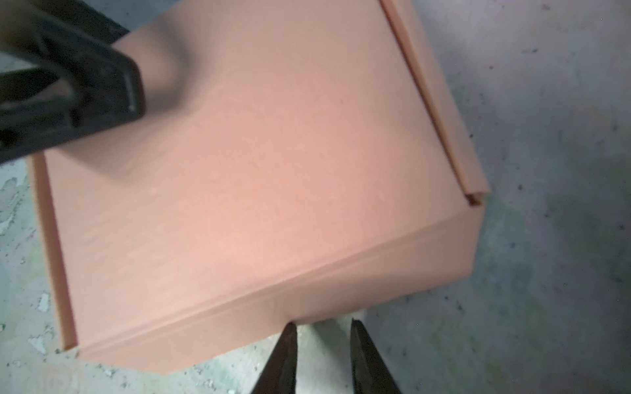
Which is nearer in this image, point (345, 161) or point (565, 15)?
point (345, 161)

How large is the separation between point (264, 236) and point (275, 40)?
0.062 meters

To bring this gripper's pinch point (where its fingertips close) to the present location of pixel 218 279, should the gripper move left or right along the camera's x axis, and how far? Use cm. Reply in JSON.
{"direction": "left", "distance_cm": 3.1}

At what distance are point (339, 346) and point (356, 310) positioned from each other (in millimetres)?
19

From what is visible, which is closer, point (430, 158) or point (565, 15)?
point (430, 158)

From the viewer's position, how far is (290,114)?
0.072 m

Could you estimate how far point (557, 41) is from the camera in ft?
0.320

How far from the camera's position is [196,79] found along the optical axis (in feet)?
0.259

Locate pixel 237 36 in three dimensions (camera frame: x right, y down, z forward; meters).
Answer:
(-0.029, -0.056, 0.078)

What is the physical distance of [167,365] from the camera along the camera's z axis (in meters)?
0.104

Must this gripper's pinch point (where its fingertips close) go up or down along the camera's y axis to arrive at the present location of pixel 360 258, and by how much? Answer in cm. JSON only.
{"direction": "up", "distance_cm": 3.6}

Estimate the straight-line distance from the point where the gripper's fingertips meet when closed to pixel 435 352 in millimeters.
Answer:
53

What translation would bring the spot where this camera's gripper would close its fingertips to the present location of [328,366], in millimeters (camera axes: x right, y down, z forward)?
(4, 22, 12)

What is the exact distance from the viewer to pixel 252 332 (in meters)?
0.097

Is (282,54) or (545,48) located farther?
(545,48)

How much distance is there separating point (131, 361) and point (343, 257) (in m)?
0.094

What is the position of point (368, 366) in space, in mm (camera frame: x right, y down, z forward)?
(15, 46, 68)

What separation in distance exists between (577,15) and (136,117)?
0.176 metres

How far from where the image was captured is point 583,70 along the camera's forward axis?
0.095 metres

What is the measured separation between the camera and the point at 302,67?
7.3 cm

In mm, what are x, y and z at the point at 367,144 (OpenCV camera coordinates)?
(14, -17, 67)

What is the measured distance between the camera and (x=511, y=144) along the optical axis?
0.323 ft

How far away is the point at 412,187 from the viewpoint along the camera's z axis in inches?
2.50

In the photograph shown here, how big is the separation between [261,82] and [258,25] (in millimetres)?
20

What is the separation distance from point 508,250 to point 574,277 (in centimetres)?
2.6
